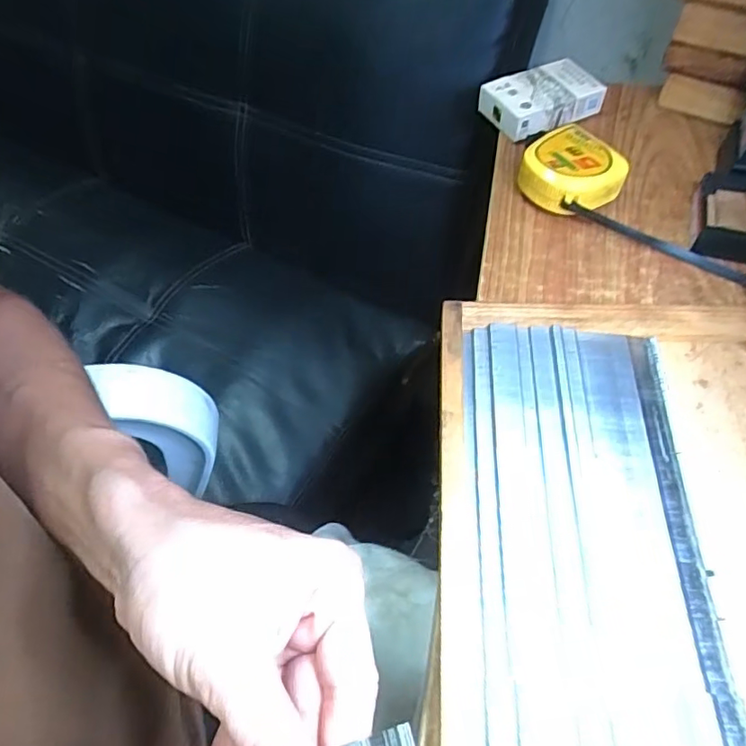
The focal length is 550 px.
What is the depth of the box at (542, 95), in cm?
46.9
